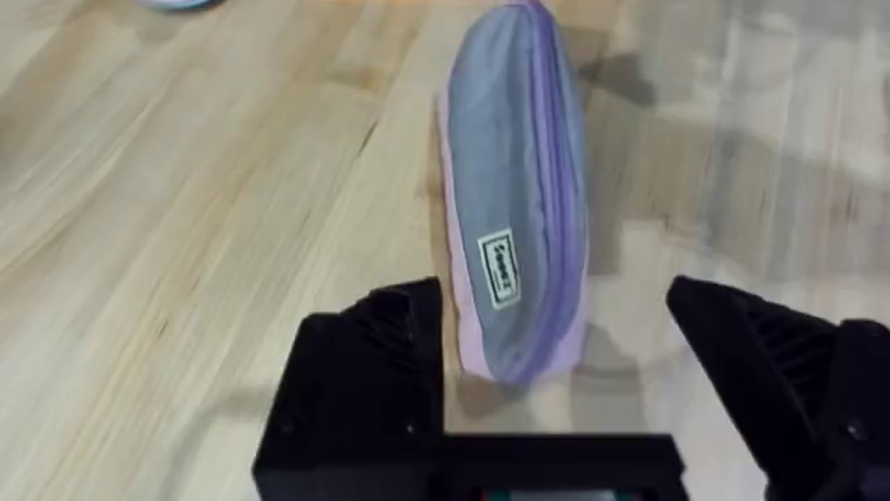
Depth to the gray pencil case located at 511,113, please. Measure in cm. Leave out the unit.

25.7

